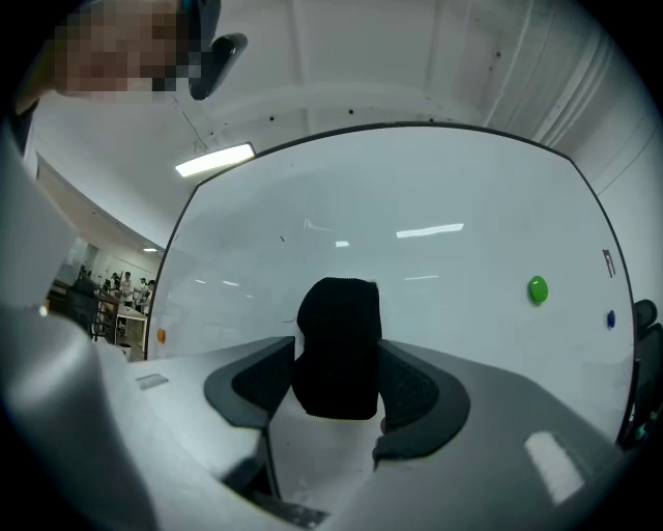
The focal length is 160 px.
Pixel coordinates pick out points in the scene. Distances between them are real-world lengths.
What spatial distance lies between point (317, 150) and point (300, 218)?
0.167 m

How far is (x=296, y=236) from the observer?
0.199 metres

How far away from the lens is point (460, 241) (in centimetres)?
14.4

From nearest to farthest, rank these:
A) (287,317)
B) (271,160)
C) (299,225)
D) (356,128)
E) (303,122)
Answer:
(287,317), (299,225), (356,128), (271,160), (303,122)

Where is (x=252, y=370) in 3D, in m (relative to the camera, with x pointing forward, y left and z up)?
(0.053, 0.034, -0.045)

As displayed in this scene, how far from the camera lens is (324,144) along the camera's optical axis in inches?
10.62

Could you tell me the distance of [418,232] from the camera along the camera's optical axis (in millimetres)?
160

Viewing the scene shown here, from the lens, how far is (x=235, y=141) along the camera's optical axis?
1907 millimetres

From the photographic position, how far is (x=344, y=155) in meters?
0.241

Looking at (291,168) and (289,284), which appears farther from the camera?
(291,168)

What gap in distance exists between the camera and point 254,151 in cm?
138.5

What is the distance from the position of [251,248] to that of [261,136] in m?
2.751

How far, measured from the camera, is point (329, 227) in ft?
0.627

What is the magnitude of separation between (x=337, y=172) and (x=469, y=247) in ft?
0.687

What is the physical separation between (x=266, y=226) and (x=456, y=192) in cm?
27.1

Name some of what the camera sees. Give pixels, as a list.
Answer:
- eraser [337,346]

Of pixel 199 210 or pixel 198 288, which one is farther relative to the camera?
pixel 199 210

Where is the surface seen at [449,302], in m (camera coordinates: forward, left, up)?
(0.128, -0.111, -0.038)
